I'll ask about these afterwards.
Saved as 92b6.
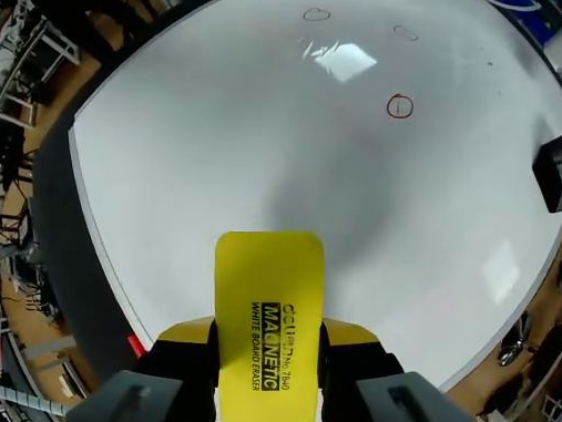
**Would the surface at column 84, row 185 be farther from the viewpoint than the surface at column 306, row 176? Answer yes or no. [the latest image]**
Yes

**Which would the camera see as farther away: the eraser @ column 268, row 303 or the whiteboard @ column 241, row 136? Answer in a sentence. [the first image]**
Between the eraser @ column 268, row 303 and the whiteboard @ column 241, row 136, the object deeper in the scene is the whiteboard.

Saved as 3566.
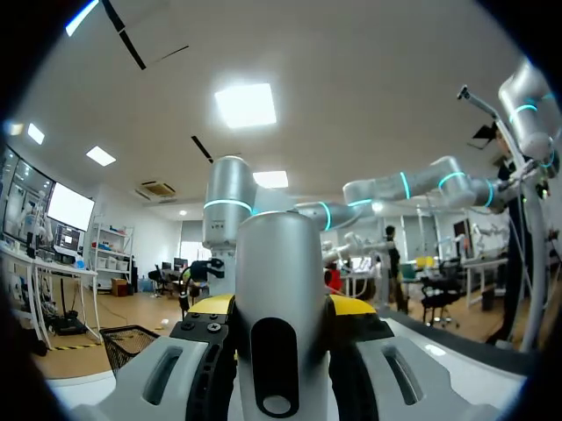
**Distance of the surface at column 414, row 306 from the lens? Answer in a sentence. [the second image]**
The surface at column 414, row 306 lies at roughly 2.458 m from the camera.

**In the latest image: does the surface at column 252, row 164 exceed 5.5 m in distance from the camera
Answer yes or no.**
No

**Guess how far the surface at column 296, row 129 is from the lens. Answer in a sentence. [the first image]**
The range from the camera to the surface at column 296, row 129 is 0.193 m.

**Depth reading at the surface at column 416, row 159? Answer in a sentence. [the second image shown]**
The z-distance from the camera to the surface at column 416, row 159 is 2.632 m.

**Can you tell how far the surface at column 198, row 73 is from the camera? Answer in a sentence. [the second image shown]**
In camera coordinates, the surface at column 198, row 73 has a depth of 1.272 m.

